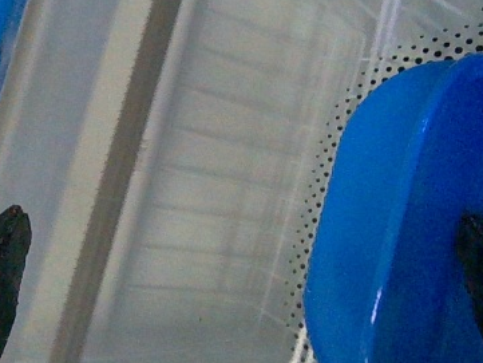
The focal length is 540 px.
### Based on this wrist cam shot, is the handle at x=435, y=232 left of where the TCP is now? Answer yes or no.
No.

